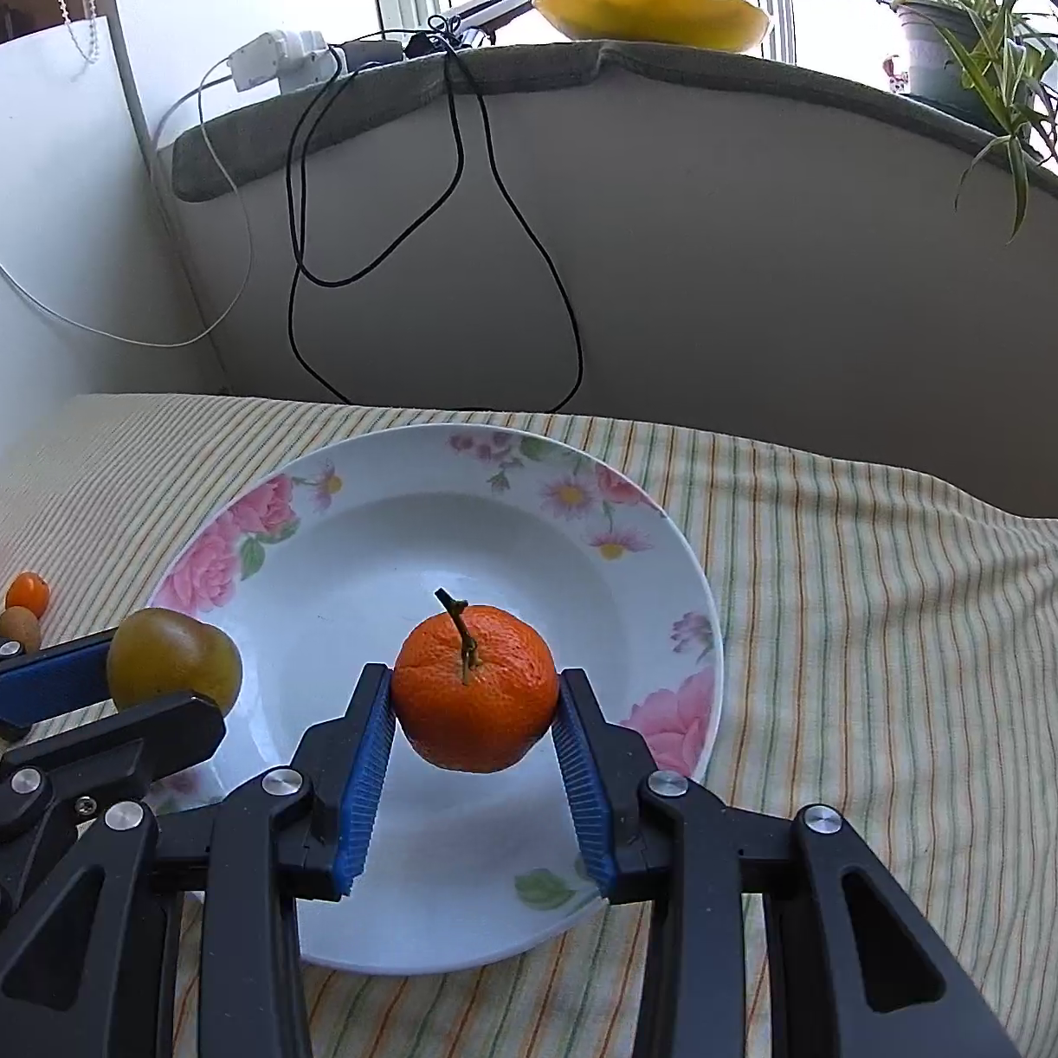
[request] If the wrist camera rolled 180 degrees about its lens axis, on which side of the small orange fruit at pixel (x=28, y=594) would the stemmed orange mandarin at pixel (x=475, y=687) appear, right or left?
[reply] Left
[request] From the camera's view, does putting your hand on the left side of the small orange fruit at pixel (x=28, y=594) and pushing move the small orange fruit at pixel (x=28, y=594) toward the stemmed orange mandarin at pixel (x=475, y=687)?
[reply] Yes
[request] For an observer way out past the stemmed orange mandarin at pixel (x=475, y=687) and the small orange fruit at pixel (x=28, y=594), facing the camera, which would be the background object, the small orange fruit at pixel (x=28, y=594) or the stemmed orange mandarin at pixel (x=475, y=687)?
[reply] The stemmed orange mandarin
